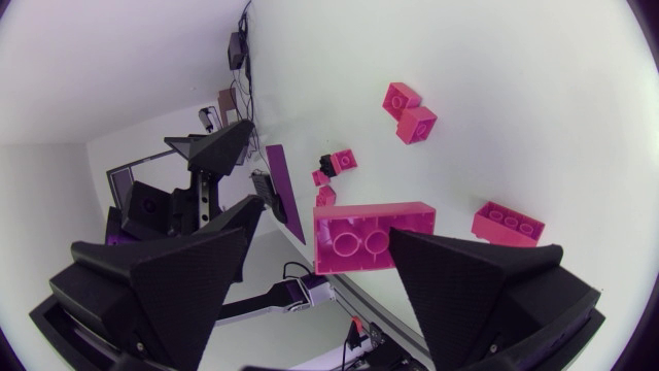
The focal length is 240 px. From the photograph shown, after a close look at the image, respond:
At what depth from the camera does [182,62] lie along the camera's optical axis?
1.089 metres

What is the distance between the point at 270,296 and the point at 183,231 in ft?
1.197

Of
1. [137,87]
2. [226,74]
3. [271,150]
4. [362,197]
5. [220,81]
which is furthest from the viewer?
[220,81]

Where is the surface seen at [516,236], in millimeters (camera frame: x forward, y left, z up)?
(124, -145, -47)

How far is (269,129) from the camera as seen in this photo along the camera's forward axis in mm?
822

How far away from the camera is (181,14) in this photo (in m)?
0.608

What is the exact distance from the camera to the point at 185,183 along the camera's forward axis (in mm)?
2534

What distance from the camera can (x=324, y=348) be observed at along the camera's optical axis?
170.5 centimetres

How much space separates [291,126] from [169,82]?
1357mm

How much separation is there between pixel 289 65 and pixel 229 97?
1.954 metres

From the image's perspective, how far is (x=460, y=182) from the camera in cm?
19.9

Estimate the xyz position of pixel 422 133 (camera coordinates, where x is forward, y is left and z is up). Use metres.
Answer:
(0.223, -0.105, 0.041)

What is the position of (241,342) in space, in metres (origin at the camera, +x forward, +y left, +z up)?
(1.701, 0.749, -1.595)

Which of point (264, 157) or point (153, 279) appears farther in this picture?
point (264, 157)

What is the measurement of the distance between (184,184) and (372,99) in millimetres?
2844

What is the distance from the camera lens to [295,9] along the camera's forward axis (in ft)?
1.308

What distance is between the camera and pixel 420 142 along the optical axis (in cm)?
23.5

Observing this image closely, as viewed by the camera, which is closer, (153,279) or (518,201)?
(153,279)

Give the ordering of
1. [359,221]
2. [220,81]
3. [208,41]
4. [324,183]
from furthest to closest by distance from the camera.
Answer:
1. [220,81]
2. [208,41]
3. [324,183]
4. [359,221]

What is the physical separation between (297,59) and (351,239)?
445 millimetres

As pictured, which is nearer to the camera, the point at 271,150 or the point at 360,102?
the point at 360,102

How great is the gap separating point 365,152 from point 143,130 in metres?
2.886

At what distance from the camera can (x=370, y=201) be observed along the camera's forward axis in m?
0.356
